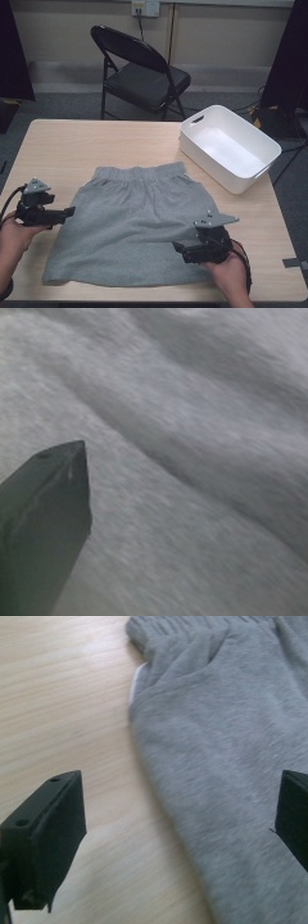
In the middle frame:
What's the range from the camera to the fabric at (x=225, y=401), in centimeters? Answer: About 16.3 cm
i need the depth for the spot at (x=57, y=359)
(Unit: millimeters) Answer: About 191 mm
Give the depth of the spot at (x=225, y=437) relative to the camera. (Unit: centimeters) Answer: About 15.5 cm
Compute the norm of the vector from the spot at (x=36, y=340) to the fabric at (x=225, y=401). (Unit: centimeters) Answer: About 9.7 cm
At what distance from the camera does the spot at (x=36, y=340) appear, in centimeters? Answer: About 19.9 cm
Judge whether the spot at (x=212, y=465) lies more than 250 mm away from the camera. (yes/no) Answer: No
